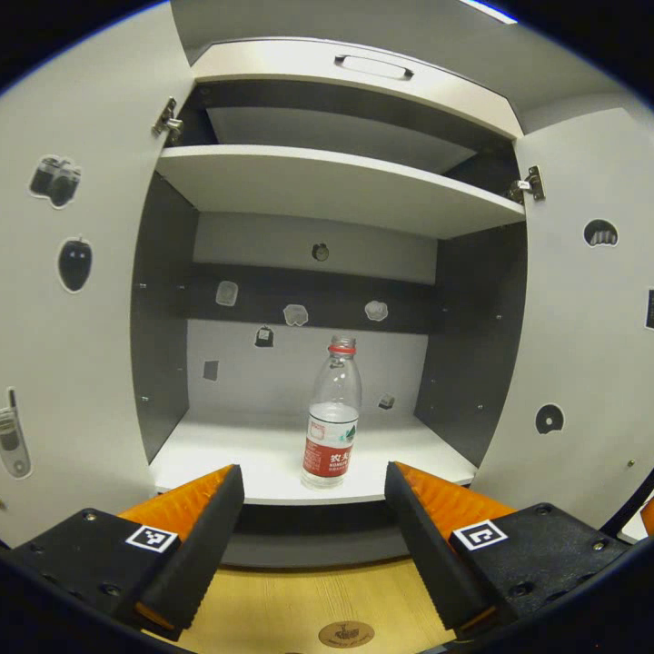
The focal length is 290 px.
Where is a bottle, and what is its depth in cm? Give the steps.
Location: (336, 401)
Opposite edges: (308, 408), (358, 417)
Size in the image = sqrt((358 - 308)^2 + (417 - 408)^2) = 51 px
Actual size ≈ 5.7 cm
Depth = focal length * actual size / size in the image = 290 * 5.7 / 51 = 32.4 cm
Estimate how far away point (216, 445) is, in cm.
41.6
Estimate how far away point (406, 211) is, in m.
0.416
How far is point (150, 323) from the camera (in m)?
0.343
